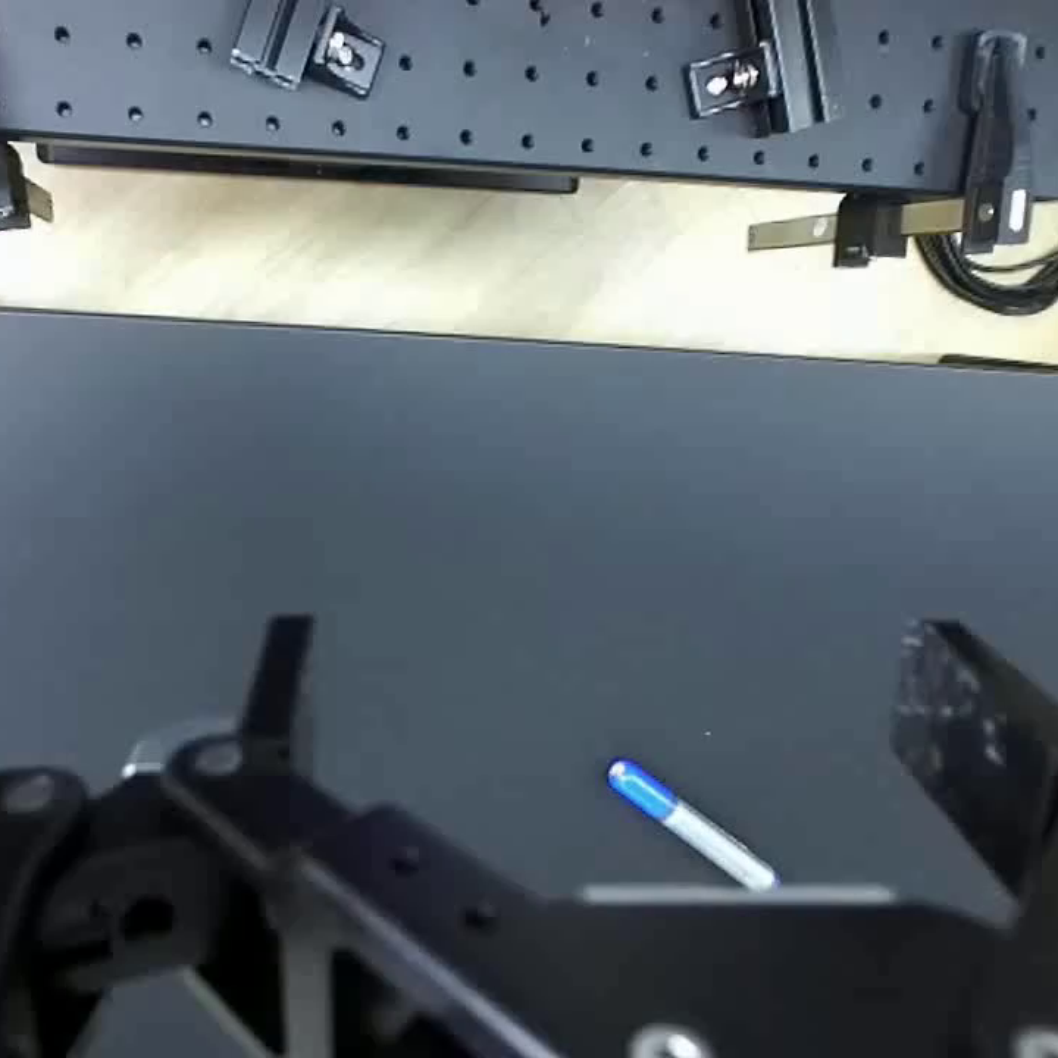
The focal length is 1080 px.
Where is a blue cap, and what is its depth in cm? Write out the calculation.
Position in the image: (632, 781)
Opposite edges: (609, 766), (671, 811)
Span in pixels = sqrt((671 - 609)**2 + (811 - 766)**2) = 77 px
True span ~ 4.4 cm
Distance from the camera = focal length * true span / span in pixels = 1080 * 4.4 / 77 = 61.7 cm
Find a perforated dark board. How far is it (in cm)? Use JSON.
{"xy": [528, 83], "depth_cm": 50.8}
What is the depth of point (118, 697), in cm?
54.7
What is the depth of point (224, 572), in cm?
54.2
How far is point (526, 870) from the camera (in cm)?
61.7
